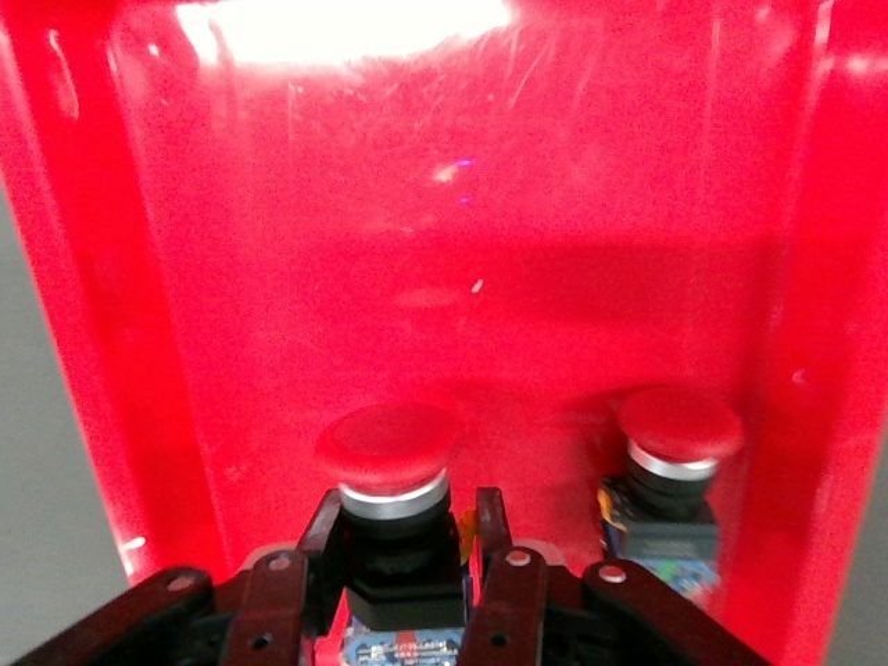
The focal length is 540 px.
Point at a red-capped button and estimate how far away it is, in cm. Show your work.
Position in the image: (680, 423)
Opposite edges: (620, 423), (741, 423)
Apparent size = 741 − 620 = 121 px
Real size ≈ 3.9 cm
Distance from the camera = focal length × real size / apparent size = 540 × 3.9 / 121 = 17.4 cm
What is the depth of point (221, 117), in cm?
17.4
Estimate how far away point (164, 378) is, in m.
0.201
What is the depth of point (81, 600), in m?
0.252
